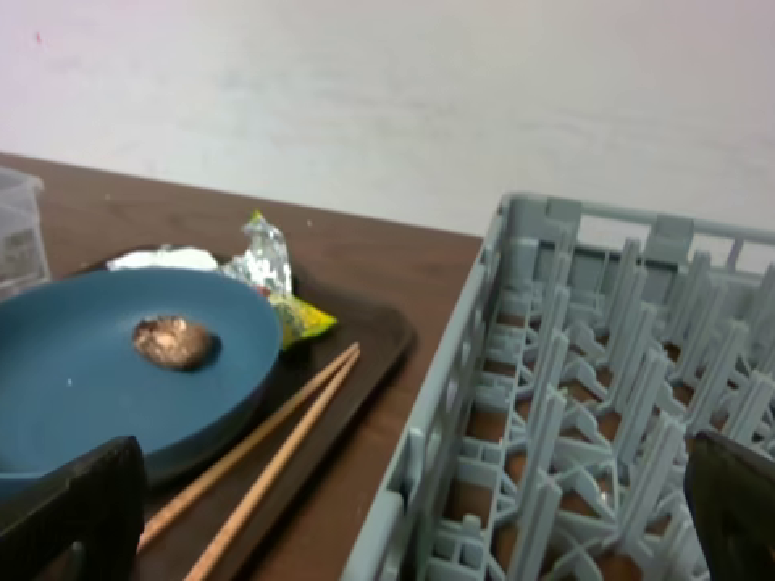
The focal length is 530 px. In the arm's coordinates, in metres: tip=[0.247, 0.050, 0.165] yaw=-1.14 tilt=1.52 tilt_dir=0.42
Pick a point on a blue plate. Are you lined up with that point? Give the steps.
Blue plate: pixel (34, 384)
Going straight down, the gripper lands: below the picture
Error right in the picture ≈ -0.244 m
Error up in the picture ≈ 0.202 m
Picture right, in the arm's axes = (cos(yaw), sin(yaw)) = (cos(-1.14), sin(-1.14)) = (0.418, -0.909)
Picture up, in the arm's axes = (-sin(yaw), cos(yaw)) = (0.909, 0.418)
Move = error right * picture right + error up * picture up = -0.244 * (0.418, -0.909) + 0.202 * (0.909, 0.418) = (0.082, 0.306) m
New position = tip + move = (0.247, 0.050) + (0.082, 0.306) = (0.329, 0.356) m
Distance to move = sqrt(0.082^2 + 0.306^2) = 0.317 m
Lined up (within 0.02 m)? 0.317 >= 0.02, so no
